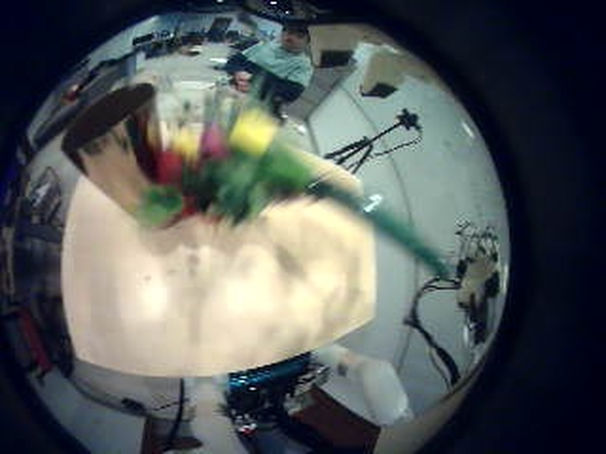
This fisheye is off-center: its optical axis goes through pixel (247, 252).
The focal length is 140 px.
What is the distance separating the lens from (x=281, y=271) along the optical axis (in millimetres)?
412

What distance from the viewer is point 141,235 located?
27.2 centimetres

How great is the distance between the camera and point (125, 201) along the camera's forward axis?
0.182m

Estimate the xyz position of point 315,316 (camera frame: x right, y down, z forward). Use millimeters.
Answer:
(234, 235, 455)

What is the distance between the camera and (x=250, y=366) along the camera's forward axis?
340mm

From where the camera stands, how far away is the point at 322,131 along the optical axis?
4.181 ft

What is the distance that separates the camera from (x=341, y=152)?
69.2 centimetres

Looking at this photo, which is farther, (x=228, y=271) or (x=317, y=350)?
(x=317, y=350)

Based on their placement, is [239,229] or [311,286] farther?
[311,286]

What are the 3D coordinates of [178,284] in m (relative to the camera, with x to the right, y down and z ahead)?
(-0.163, 0.075, 0.298)

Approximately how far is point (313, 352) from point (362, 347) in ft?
3.073

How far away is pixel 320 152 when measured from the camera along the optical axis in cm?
135.2

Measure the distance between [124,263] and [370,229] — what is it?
3.915 ft

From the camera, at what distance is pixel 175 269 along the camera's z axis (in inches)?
11.72

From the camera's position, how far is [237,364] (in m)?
0.327

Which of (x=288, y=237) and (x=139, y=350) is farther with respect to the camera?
(x=288, y=237)

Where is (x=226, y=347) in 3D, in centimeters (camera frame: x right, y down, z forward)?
(-6.3, 24.9, 32.2)

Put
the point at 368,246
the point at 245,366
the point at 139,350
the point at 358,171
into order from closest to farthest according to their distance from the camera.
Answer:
1. the point at 139,350
2. the point at 245,366
3. the point at 368,246
4. the point at 358,171

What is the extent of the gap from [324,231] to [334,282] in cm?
21.1

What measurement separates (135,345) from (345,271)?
784 mm

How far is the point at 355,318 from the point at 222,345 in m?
0.674

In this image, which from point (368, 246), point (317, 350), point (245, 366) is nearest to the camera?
point (245, 366)

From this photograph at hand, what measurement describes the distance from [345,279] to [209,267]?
578mm
